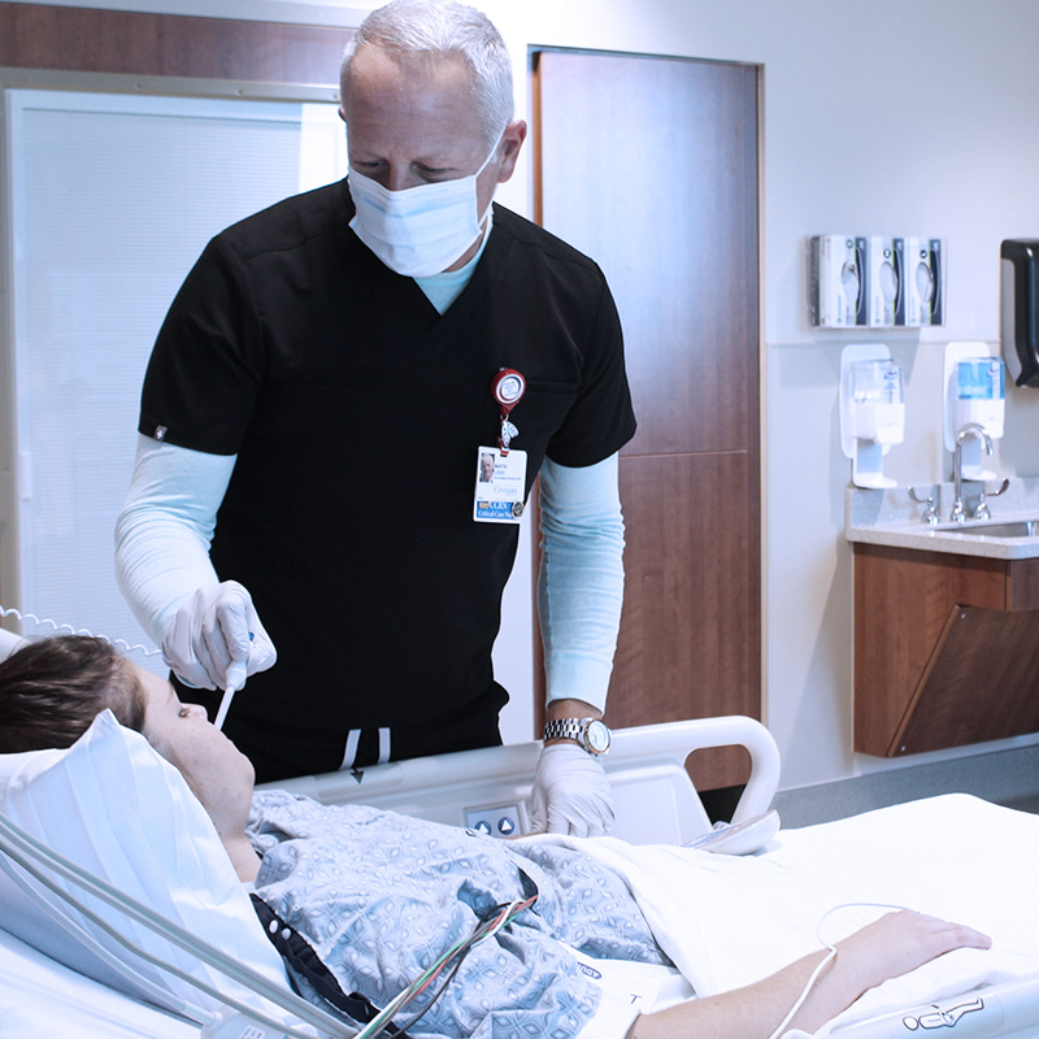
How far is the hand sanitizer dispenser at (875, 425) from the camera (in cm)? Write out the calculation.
Opposite edges: (872, 344), (871, 488)
Real size: about 40.3 cm
Apparent size = sqrt((872 - 871)^2 + (488 - 344)^2) = 144 px
Focal length: about 1450 px
Depth = focal length * real size / apparent size = 1450 * 40.3 / 144 = 405.8 cm
